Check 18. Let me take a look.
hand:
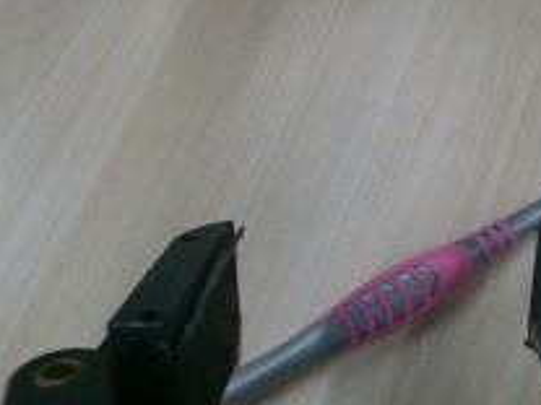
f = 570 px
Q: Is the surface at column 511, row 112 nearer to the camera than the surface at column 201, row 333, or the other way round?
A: surface at column 201, row 333
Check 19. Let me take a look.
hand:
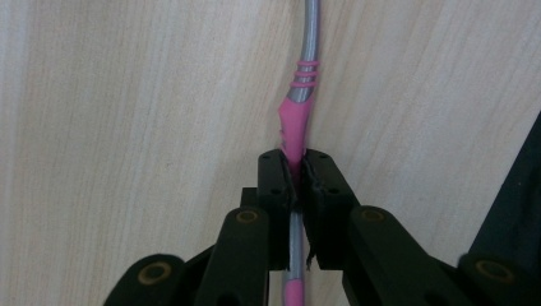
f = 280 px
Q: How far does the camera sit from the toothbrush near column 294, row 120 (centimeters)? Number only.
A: 8.9
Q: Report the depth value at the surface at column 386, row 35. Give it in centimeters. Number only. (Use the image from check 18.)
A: 16.8
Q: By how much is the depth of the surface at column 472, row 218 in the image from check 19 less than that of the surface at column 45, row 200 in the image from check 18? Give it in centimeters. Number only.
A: 7.5
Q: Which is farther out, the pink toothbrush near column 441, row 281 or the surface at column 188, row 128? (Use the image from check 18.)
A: surface at column 188, row 128
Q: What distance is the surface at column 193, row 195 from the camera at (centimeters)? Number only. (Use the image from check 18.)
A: 17.0
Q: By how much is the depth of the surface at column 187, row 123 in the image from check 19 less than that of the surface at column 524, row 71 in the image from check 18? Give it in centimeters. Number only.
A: 4.1
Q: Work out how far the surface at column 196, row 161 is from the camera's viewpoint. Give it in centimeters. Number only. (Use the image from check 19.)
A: 11.1
